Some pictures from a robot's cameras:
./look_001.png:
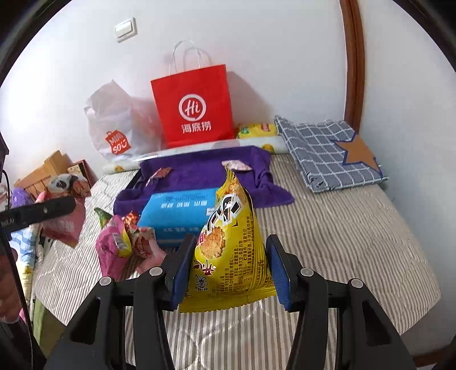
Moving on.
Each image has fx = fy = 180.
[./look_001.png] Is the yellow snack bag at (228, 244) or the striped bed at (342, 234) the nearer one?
The yellow snack bag.
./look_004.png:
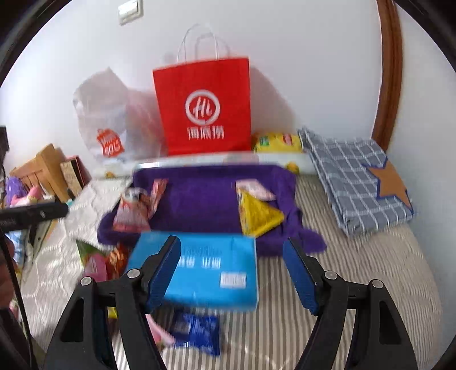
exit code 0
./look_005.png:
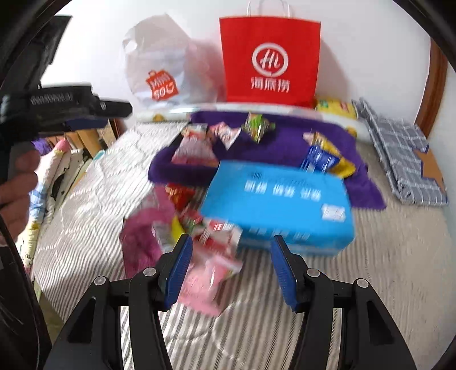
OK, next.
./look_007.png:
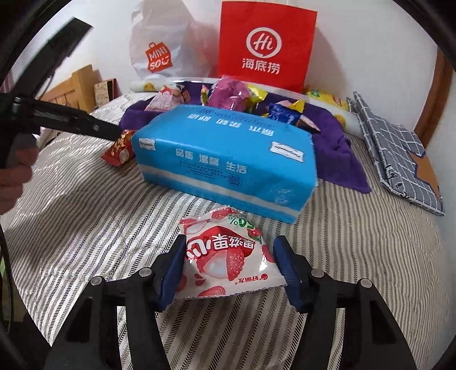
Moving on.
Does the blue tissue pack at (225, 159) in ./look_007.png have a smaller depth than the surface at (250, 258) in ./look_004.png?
Yes.
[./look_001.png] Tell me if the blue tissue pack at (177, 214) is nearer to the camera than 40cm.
Yes.
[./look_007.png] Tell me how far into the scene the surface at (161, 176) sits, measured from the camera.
Roughly 15.4cm.
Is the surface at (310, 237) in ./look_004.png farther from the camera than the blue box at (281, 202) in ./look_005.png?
Yes.
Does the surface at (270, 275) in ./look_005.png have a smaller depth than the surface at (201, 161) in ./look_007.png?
No.
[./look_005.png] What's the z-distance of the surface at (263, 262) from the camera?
Roughly 18.1cm.
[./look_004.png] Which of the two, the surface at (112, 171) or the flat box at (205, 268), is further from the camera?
The surface at (112, 171).
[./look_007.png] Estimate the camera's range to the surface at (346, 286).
Roughly 6.3cm.
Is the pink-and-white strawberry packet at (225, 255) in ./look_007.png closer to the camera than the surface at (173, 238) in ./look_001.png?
Yes.
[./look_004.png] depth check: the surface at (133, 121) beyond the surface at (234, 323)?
Yes.
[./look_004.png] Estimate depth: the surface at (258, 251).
Roughly 23.5cm.
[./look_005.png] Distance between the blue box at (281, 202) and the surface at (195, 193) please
Roughly 13.8cm.
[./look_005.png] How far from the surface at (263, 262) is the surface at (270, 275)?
Roughly 1.6cm.
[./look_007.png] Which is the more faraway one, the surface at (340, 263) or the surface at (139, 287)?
The surface at (340, 263).
